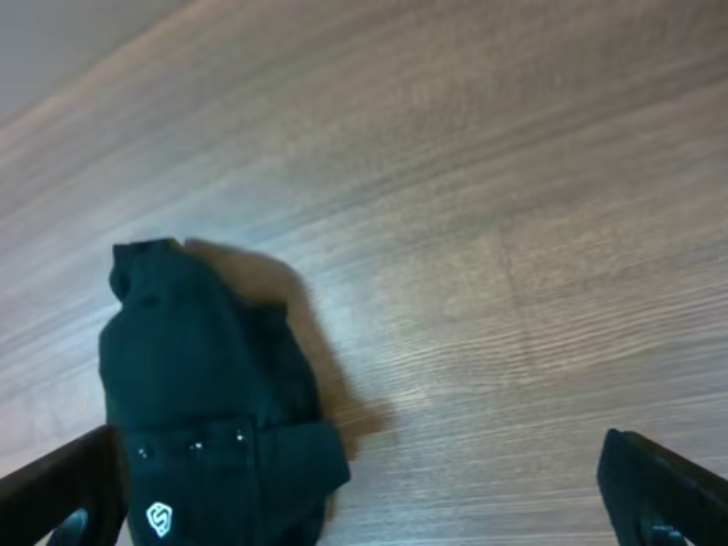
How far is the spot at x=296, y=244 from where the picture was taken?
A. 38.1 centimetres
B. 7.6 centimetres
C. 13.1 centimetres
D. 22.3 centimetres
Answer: A
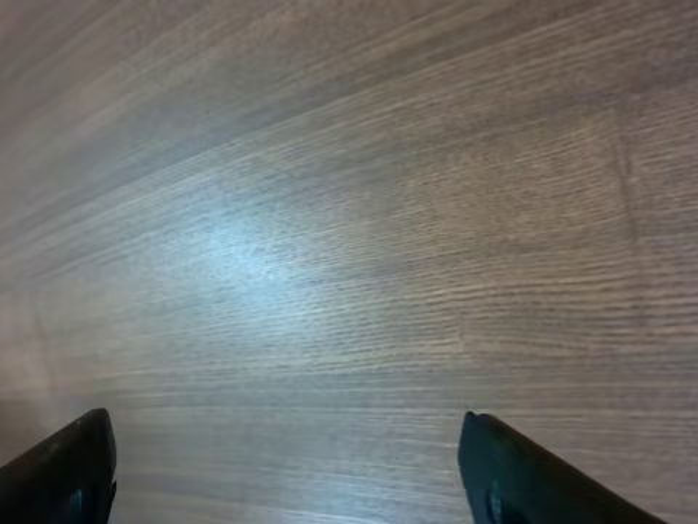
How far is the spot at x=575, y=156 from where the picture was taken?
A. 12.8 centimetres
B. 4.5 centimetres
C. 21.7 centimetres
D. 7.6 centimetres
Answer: C
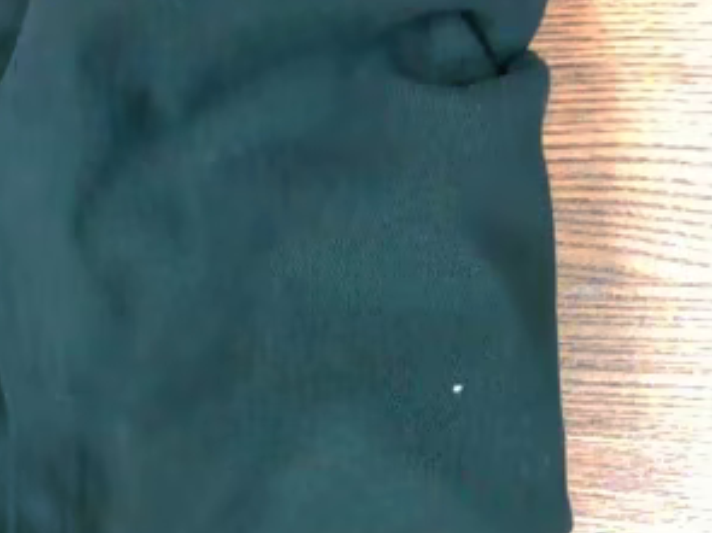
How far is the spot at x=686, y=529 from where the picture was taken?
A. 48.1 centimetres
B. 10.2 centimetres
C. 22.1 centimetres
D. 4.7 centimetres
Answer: C
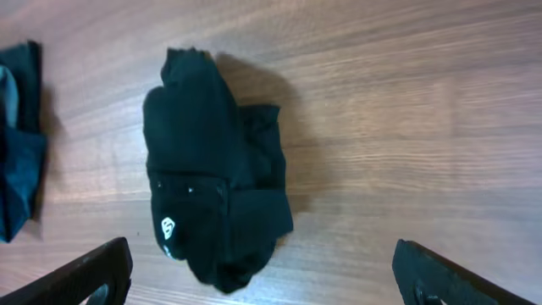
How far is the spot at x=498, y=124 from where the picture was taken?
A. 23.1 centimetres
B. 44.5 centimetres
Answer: A
